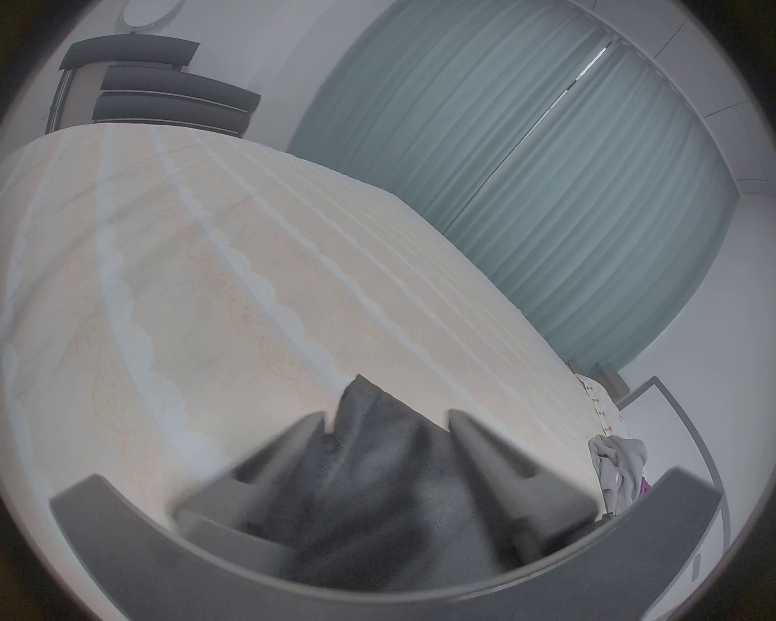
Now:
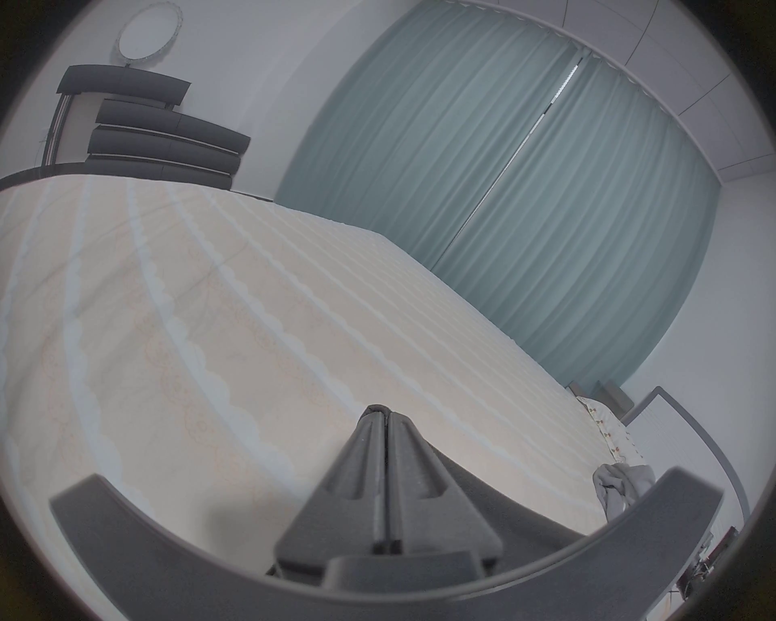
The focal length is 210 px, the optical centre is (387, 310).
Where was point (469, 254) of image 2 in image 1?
[482, 222]
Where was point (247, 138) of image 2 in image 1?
[257, 96]
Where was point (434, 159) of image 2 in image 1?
[452, 123]
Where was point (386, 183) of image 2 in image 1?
[401, 145]
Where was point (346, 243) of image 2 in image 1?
[363, 197]
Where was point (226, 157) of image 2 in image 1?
[235, 115]
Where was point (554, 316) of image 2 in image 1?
[560, 293]
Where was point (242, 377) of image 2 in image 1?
[285, 282]
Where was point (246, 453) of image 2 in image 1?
[291, 346]
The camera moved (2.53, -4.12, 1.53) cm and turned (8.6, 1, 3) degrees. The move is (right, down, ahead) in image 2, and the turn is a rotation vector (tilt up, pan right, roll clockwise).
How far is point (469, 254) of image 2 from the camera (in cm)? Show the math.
Same point in image 1: (482, 222)
Lens distortion: too large to triangulate
Depth by eye ≈ 125.4 cm
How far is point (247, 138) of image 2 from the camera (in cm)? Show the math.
Same point in image 1: (257, 96)
Lens distortion: too large to triangulate
Depth by eye ≈ 112.8 cm
